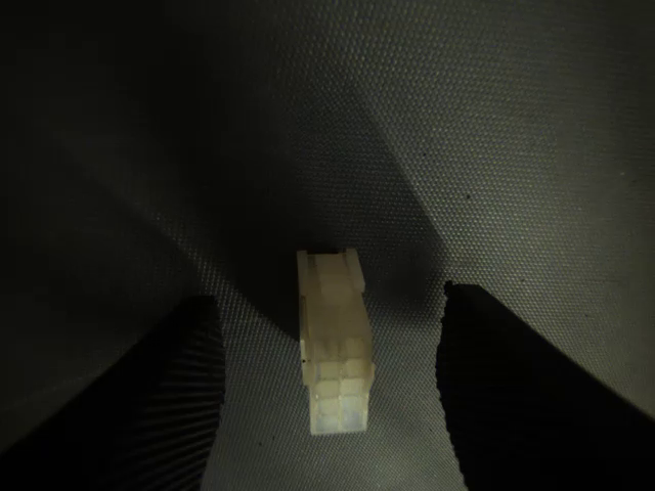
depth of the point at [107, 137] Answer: Maybe 121 mm.
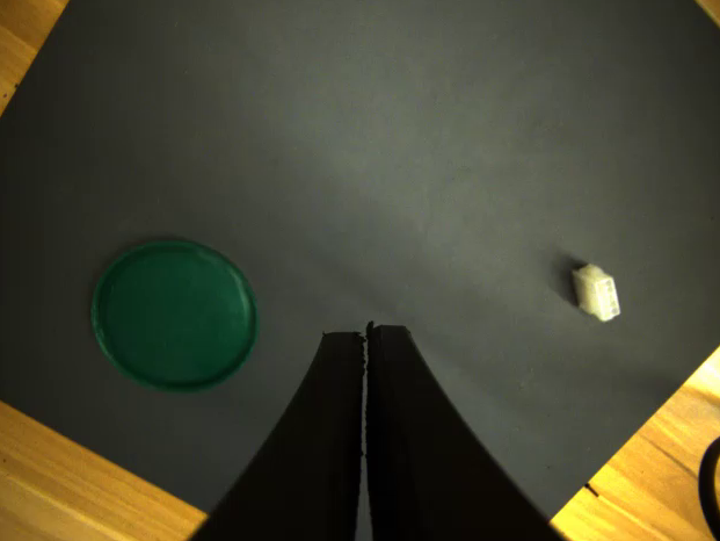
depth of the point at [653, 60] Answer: Maybe 331 mm.
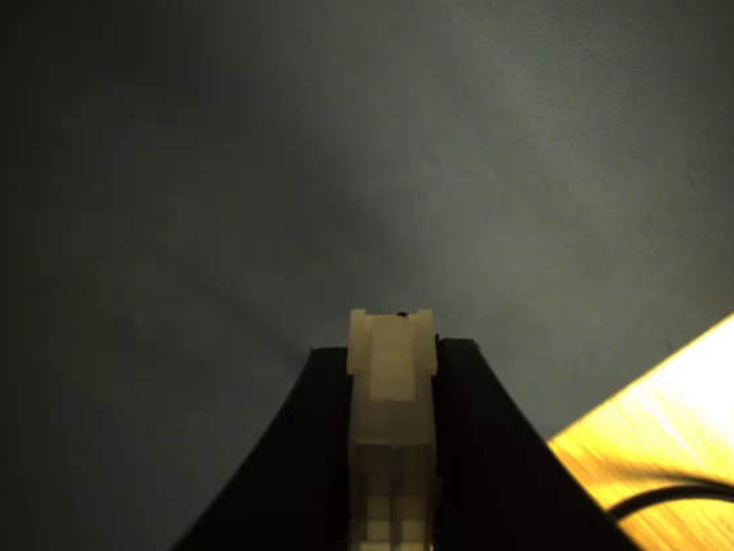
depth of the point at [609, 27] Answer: Maybe 229 mm.
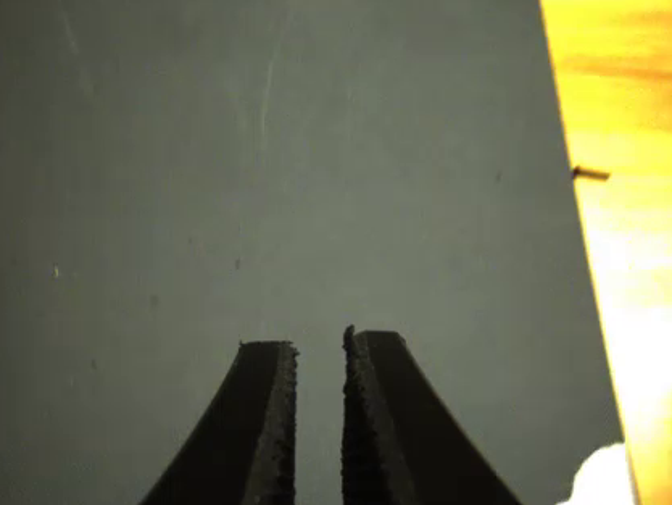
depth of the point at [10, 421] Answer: Maybe 245 mm.
